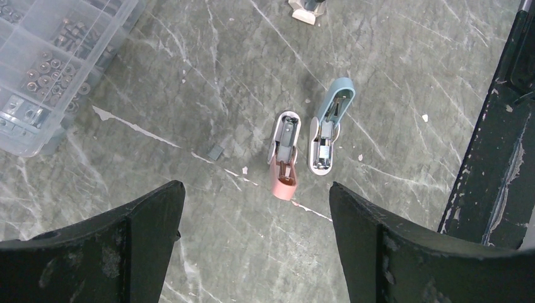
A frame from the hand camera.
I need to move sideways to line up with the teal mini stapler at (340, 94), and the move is 0.078 metres right.
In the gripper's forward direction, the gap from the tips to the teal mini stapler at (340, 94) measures 0.134 metres.
